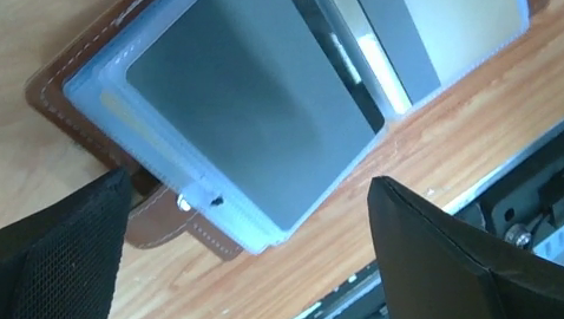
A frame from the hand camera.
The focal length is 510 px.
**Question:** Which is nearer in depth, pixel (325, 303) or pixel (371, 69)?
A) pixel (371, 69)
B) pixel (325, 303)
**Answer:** A) pixel (371, 69)

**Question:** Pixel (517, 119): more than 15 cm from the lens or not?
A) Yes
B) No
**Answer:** A) Yes

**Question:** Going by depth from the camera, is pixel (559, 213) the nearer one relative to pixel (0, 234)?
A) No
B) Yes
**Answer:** A) No

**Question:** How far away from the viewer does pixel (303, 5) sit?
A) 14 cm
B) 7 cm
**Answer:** A) 14 cm

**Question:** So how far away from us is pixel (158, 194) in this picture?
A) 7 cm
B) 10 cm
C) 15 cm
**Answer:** C) 15 cm

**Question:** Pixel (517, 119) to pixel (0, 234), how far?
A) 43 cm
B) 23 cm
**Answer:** B) 23 cm

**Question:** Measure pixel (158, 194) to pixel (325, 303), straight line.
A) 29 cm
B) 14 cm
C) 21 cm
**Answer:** B) 14 cm

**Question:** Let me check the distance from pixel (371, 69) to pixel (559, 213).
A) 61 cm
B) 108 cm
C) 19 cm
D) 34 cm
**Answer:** C) 19 cm

